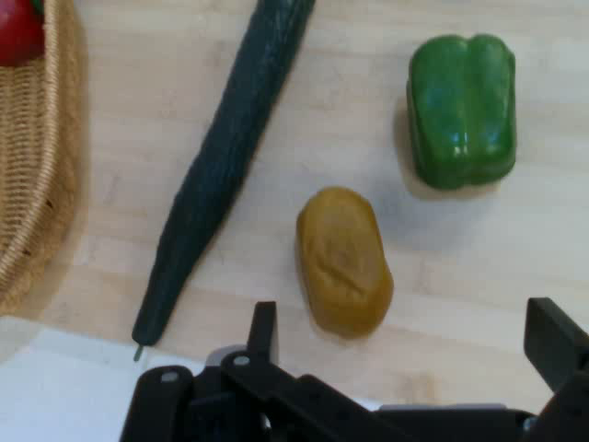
In this image, the depth of point x=556, y=273 is roughly 352 mm.
A straight line from point x=190, y=348 to point x=50, y=105 would be 183 mm long.
As the crow flies, point x=386, y=253 to point x=305, y=141 is 102 mm.
Point x=190, y=348 is at a depth of 382 mm.
From point x=556, y=273 to point x=45, y=232 it is 326 mm.
The z-distance from the camera to point x=305, y=141 is 404 mm.
The image puts point x=50, y=105 at a depth of 355 mm.
